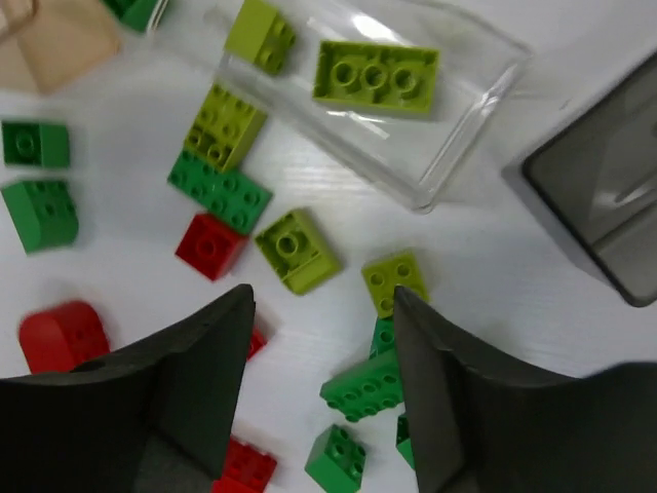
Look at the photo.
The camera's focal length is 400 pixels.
(1) If the robot finishes with the dark green brick near [42, 207] and moves on to the yellow-green lego near [261, 38], is its sideways motion in the image to the left or right?
A) left B) right
Solution: B) right
(2) If the gripper closed right now aiming at the dark green brick near [42, 207], on which side of the dark green brick near [42, 207], from the camera's view, would the gripper close, right or left?
A) left B) right
Solution: B) right
(3) Treating the image as a 2D array with row 0 at the bottom, is the yellow-green lego near [261, 38] in a lower-numbered row than the dark green brick near [42, 207]?
A) no B) yes
Solution: A) no
